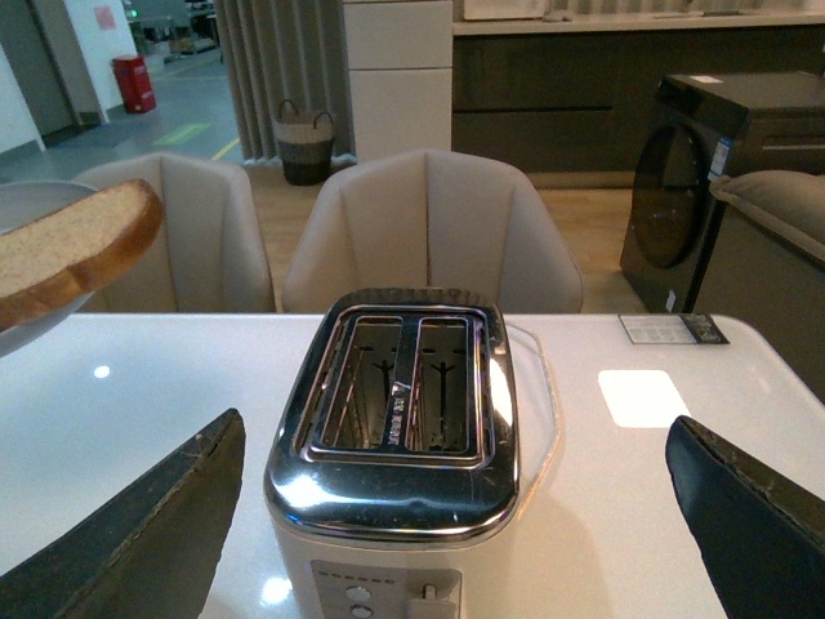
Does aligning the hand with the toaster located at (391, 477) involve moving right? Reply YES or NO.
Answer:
NO
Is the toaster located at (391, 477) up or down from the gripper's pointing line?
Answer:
down
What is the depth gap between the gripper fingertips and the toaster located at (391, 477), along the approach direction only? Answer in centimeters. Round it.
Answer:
13 centimeters
